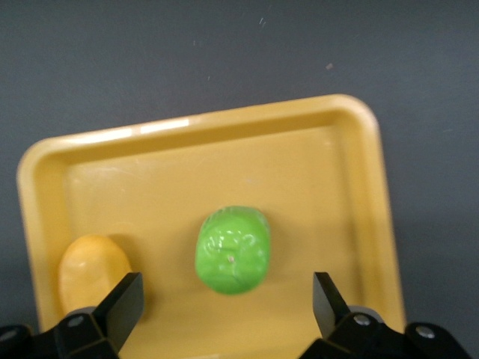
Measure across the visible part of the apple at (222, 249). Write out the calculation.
True size ≈ 5.6 cm
Edges: (196, 247), (269, 253)
Size in pixels = √((269 − 196)² + (253 − 247)²) = 73 px
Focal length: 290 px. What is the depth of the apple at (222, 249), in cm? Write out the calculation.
Distance from the camera = focal length × true size / size in pixels = 290 × 5.6 / 73 = 22.2 cm
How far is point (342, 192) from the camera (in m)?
0.282
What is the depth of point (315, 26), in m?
0.282
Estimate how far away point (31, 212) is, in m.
0.254
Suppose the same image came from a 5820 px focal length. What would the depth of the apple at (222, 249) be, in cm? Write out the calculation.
Distance from the camera = focal length × true size / size in pixels = 5820 × 5.6 / 73 = 446.5 cm
